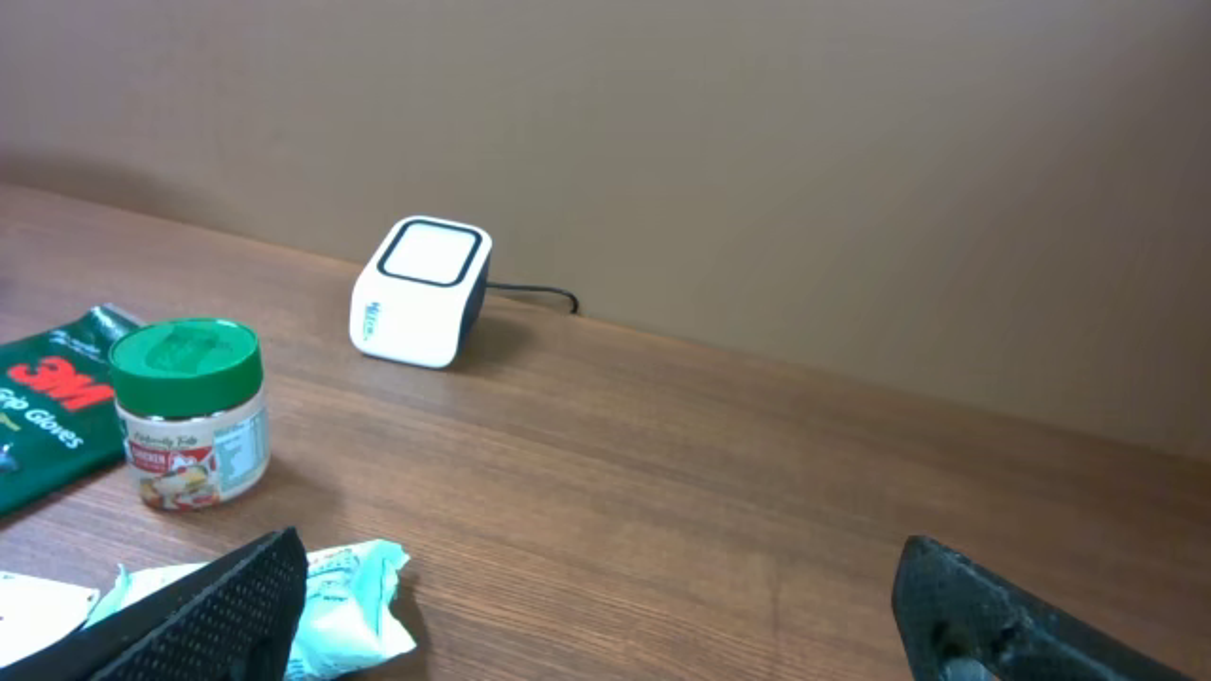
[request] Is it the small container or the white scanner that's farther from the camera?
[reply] The white scanner
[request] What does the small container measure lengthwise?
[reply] About 9.8 centimetres
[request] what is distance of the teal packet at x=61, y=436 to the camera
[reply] About 33.4 centimetres
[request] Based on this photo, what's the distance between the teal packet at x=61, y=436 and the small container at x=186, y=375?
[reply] About 11.2 centimetres
